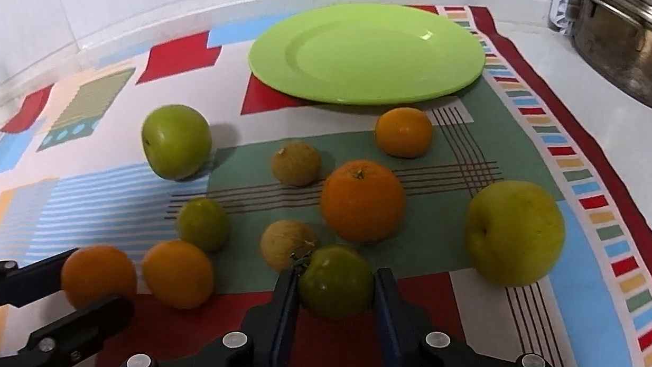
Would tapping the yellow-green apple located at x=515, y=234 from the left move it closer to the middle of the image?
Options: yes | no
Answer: no
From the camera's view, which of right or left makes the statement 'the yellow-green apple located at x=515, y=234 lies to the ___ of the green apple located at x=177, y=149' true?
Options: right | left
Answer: right
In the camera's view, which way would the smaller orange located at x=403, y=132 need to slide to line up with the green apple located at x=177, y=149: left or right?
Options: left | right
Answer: left
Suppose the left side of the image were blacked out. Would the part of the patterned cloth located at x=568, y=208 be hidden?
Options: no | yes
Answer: no
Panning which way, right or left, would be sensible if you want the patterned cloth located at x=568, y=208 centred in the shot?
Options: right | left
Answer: right
